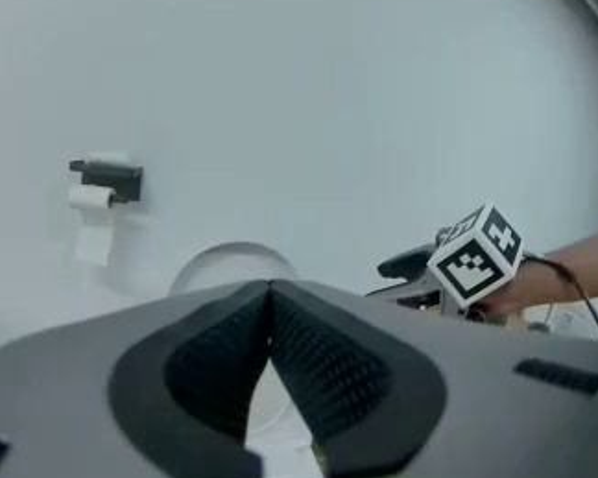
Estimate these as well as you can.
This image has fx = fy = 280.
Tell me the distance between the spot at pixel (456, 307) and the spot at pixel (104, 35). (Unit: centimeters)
About 93.2 cm
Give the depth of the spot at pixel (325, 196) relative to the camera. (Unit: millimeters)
About 838 mm
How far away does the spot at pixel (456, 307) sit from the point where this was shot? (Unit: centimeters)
About 31.2 cm
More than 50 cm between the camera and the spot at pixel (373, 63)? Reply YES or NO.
YES
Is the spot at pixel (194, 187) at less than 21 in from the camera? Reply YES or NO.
NO
